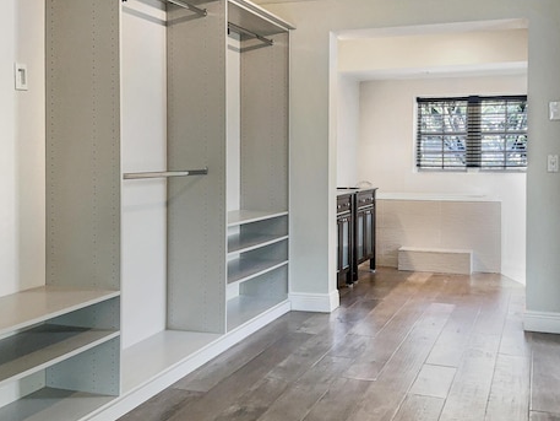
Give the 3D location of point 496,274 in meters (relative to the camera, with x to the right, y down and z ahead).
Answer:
(2.30, 0.68, 7.21)

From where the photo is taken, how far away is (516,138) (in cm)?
768

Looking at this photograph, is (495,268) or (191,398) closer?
(191,398)

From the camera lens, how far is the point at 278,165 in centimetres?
512

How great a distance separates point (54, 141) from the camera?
120 inches

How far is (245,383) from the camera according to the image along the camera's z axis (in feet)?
11.4

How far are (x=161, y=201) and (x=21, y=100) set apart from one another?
1300mm

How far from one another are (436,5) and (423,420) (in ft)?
9.73

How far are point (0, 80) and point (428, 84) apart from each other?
5.97 m

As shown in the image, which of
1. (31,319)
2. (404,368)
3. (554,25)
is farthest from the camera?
(554,25)

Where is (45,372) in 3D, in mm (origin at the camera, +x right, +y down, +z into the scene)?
(-1029, 713, 3055)

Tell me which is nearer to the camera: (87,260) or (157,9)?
(87,260)

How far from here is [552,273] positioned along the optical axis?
14.6 feet

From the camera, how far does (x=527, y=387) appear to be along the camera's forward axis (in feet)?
11.1

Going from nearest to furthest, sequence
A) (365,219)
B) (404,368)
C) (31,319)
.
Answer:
(31,319) < (404,368) < (365,219)

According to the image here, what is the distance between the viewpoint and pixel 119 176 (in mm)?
2940

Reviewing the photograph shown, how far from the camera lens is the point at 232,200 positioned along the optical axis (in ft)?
16.6

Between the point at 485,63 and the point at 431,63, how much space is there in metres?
0.52

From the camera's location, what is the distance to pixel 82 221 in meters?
3.01

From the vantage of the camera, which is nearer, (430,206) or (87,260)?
(87,260)

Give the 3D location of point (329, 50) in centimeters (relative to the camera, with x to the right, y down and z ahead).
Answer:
(36, -116, 501)

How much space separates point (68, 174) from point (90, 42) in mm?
575

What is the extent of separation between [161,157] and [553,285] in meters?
2.65
